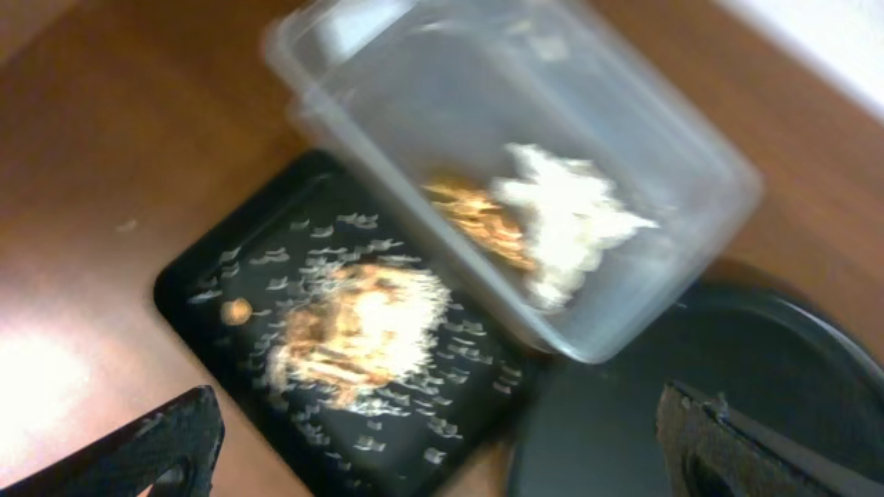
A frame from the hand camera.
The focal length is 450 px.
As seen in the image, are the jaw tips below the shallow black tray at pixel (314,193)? yes
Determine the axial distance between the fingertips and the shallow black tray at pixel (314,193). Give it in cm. around 30.6 centimeters
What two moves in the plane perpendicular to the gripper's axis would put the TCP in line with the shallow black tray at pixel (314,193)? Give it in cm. 11.4 centimeters left / 5.8 centimeters down
